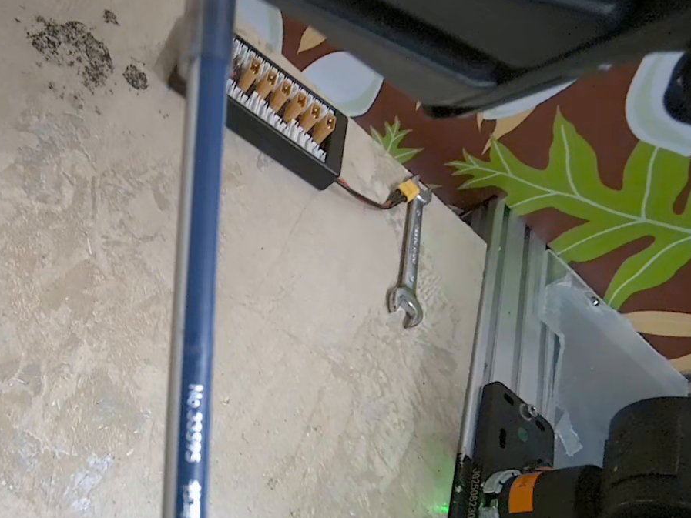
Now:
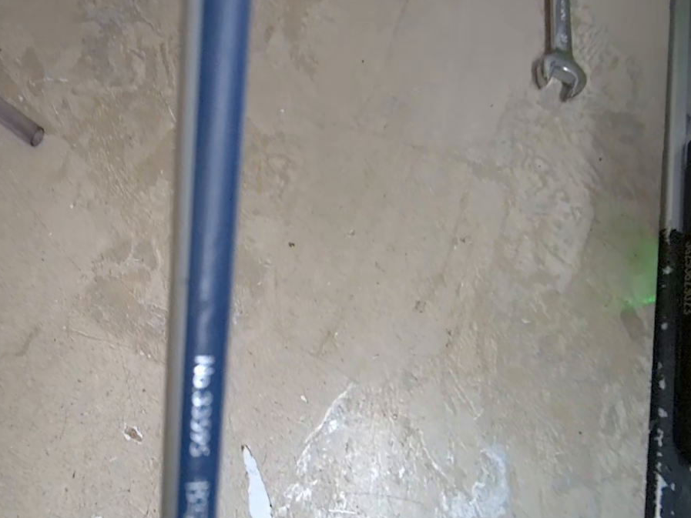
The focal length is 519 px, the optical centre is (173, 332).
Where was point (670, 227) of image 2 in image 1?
[464, 452]
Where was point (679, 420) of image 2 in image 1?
out of view
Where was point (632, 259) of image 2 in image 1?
[436, 473]
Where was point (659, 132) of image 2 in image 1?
[466, 372]
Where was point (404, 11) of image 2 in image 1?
[301, 217]
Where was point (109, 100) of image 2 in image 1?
[31, 214]
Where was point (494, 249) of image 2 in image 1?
[337, 442]
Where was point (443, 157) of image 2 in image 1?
[311, 350]
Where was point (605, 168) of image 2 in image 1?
[426, 392]
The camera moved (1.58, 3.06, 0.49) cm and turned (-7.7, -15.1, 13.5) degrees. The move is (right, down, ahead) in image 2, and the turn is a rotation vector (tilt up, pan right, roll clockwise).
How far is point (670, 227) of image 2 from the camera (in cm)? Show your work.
Same point in image 1: (464, 452)
Lens distortion: small, but non-square pixels can throw off triangulation
Estimated depth ~ 30.6 cm
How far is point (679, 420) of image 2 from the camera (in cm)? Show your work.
Same point in image 1: out of view, so can't triangulate
Estimated depth ~ 27.0 cm
